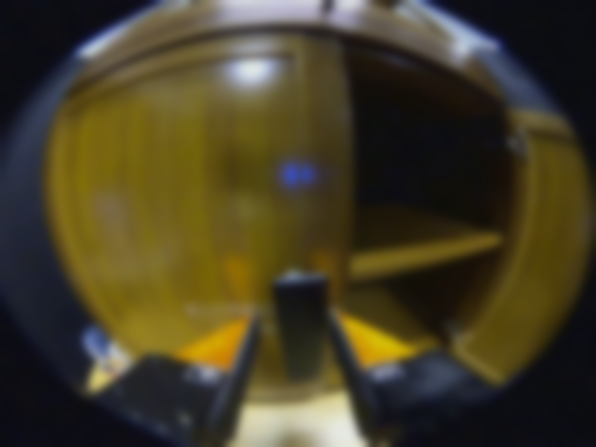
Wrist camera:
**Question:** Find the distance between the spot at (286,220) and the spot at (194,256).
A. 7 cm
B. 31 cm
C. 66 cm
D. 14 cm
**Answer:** A

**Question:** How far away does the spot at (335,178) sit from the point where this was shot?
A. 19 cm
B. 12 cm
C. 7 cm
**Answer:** B

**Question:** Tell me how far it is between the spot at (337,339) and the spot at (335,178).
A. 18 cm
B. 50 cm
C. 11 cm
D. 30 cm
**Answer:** C

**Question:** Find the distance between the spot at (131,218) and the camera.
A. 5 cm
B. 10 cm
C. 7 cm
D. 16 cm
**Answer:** B

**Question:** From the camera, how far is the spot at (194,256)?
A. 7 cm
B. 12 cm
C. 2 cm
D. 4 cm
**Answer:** B

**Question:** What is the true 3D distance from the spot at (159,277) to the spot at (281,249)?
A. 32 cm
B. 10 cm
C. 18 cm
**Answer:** B

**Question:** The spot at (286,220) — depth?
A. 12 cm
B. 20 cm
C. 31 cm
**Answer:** A

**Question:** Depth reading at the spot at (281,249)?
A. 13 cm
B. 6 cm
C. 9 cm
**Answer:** A

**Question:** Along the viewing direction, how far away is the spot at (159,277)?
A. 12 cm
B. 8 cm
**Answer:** A

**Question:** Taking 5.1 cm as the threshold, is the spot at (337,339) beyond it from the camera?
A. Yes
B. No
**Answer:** A

